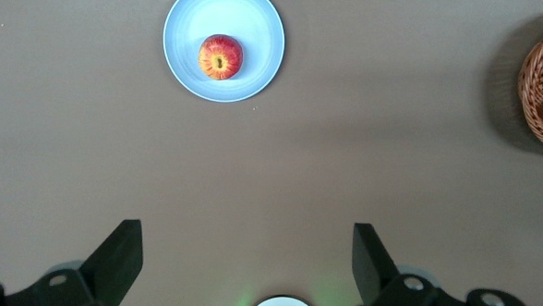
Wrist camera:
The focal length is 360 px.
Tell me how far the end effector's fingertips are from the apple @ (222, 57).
~16.4in
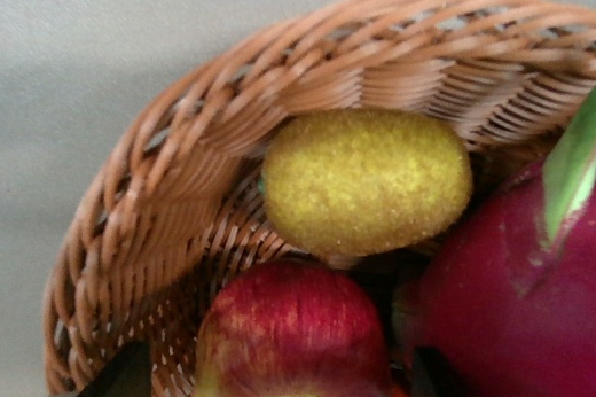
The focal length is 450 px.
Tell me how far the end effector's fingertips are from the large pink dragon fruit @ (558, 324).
~3.9in
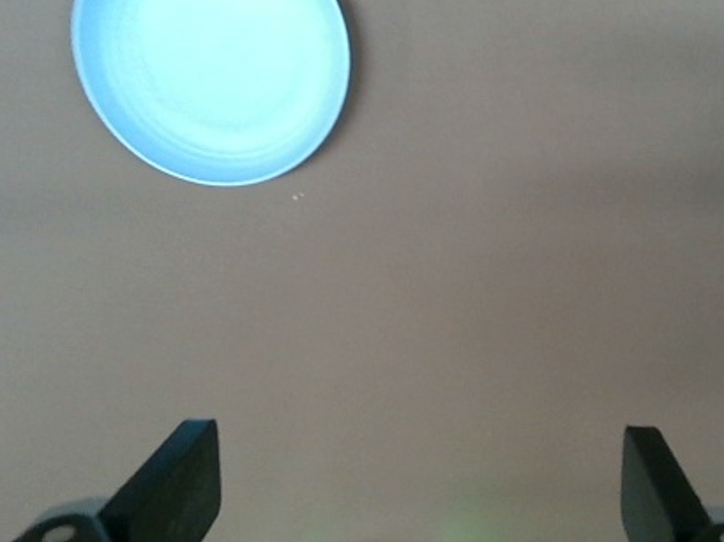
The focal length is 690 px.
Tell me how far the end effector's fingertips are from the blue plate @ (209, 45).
~17.0in
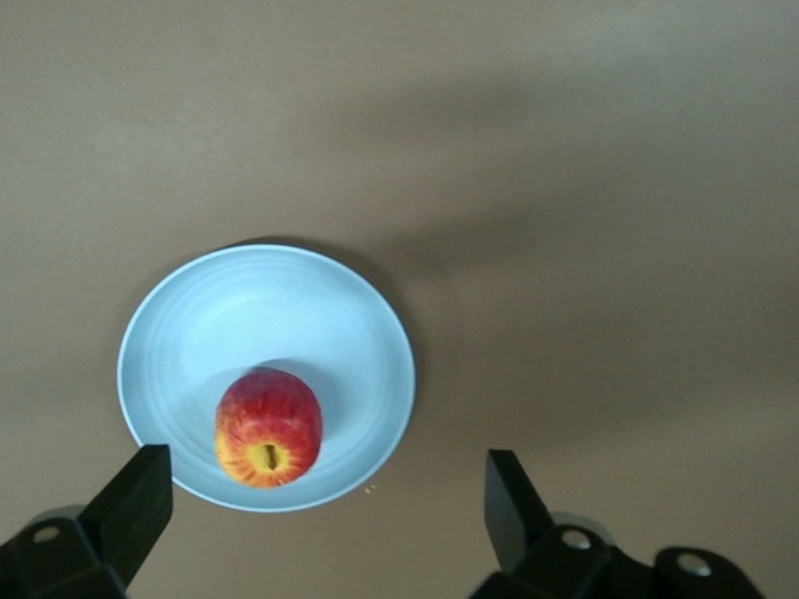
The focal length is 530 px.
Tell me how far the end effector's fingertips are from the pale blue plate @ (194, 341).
~9.1in
